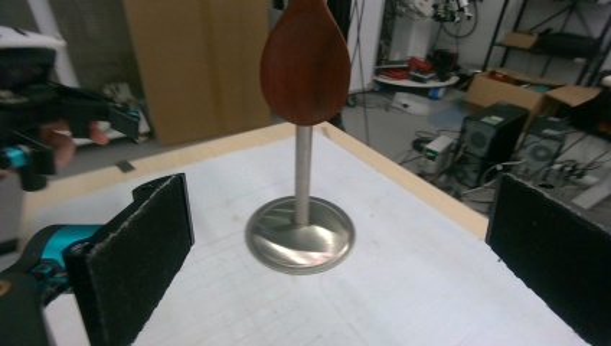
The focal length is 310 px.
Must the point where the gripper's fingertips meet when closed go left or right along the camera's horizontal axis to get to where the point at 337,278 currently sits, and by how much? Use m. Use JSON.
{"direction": "right", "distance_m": 0.029}

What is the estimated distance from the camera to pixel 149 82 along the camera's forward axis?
170.0 centimetres

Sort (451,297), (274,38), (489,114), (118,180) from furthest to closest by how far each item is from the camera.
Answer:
(489,114) > (118,180) > (451,297) > (274,38)

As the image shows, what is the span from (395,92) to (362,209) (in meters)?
2.607

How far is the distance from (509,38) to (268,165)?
287.9 cm

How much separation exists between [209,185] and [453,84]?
3093mm

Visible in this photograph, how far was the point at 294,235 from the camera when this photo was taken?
1.352 feet

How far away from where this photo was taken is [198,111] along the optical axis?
190.7cm

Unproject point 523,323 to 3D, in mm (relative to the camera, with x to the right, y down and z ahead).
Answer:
(226, 157, 322)

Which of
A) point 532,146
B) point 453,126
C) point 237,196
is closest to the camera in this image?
point 237,196

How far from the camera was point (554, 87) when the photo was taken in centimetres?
223.7

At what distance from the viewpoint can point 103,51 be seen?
81.27 inches

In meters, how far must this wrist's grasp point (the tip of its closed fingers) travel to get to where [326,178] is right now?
0.427

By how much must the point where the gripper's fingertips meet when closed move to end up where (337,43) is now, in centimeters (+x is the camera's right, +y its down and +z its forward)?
(1.6, -10.4, 12.6)

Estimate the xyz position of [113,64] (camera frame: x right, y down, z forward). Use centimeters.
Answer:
(-132.1, -74.3, 213.6)

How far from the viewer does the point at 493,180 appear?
1635mm

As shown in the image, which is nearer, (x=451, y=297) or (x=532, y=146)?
(x=451, y=297)

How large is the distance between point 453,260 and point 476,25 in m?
3.267

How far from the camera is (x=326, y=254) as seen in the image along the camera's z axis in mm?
389

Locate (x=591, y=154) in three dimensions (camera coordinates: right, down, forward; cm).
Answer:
(179.5, -10.9, 195.2)

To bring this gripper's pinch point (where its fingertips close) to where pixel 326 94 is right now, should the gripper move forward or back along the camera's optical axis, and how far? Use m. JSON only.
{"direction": "forward", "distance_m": 0.147}

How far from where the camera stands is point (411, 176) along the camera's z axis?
22.83 inches

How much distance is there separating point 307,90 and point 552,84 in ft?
9.038

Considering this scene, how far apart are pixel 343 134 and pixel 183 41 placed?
1.367 m

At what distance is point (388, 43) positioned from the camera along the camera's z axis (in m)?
3.015

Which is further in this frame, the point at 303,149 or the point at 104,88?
the point at 104,88

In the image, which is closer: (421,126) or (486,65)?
(421,126)
